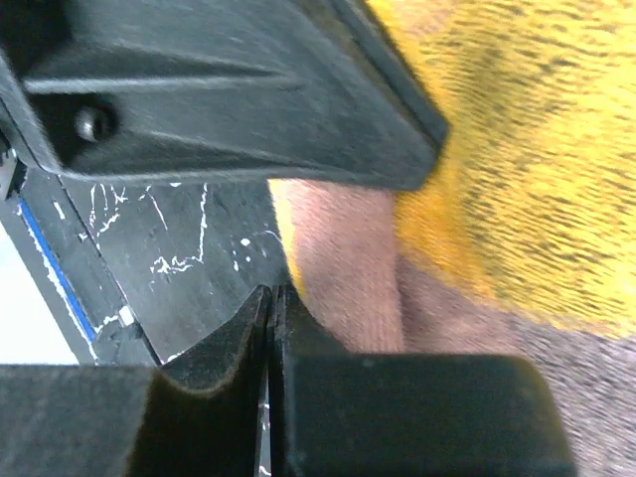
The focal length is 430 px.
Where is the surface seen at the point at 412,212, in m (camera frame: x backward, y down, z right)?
(-0.100, -0.006, 0.022)

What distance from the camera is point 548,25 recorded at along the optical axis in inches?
2.89

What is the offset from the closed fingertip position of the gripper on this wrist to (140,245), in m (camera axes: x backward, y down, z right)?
(-0.058, -0.015, -0.071)

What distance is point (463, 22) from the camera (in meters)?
0.079

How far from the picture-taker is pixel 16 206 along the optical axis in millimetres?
296

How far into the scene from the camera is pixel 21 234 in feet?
1.004

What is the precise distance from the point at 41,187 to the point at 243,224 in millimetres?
184

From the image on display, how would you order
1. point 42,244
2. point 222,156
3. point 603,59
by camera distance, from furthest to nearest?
point 42,244, point 222,156, point 603,59

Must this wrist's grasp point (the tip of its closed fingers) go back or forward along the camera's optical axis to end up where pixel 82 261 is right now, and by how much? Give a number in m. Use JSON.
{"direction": "forward", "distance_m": 0.112}

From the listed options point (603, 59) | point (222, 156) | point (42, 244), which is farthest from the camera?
point (42, 244)

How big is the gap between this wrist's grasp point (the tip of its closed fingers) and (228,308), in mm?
40

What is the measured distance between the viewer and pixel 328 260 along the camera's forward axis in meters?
0.106

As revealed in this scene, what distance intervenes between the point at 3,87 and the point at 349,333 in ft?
0.280

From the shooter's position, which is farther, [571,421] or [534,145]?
[571,421]

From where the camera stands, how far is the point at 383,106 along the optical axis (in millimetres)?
79

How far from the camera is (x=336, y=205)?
10.2 centimetres

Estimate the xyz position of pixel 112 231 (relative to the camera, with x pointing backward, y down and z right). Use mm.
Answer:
(-218, -4, -107)

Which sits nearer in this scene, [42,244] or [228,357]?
[228,357]

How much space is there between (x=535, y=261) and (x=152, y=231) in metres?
0.162

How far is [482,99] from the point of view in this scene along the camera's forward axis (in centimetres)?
8.2

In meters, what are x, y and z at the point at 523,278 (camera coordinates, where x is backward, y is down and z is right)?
(-0.087, 0.008, 0.040)

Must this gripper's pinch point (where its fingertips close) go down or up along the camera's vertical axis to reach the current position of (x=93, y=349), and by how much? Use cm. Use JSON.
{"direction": "down", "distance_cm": 5.9}

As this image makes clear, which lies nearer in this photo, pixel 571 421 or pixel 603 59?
pixel 603 59

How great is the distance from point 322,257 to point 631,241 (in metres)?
0.061

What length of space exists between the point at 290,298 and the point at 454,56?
0.240 feet

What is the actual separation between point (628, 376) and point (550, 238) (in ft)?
0.135

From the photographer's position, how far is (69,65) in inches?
2.96
